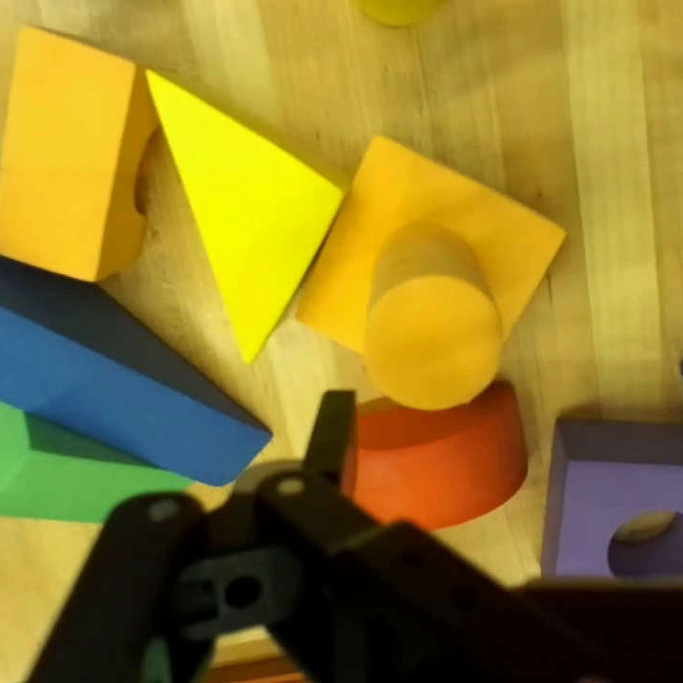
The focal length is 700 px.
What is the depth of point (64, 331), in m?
0.247
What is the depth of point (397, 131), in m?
0.261
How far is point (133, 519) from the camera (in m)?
0.103
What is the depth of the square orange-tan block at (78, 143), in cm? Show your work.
Real span: about 7.6 cm
Edge pixels: (61, 273), (92, 47)
Span in pixels = sqrt((92 - 61)^2 + (273 - 47)^2) = 228 px
Distance = focal length * real span / span in pixels = 700 * 7.6 / 228 = 23.3 cm
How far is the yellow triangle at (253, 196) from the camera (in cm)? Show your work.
Real span: about 4.6 cm
Edge pixels: (195, 217), (321, 174)
Span in pixels = sqrt((321 - 195)^2 + (217 - 174)^2) = 133 px
Distance = focal length * real span / span in pixels = 700 * 4.6 / 133 = 24.2 cm
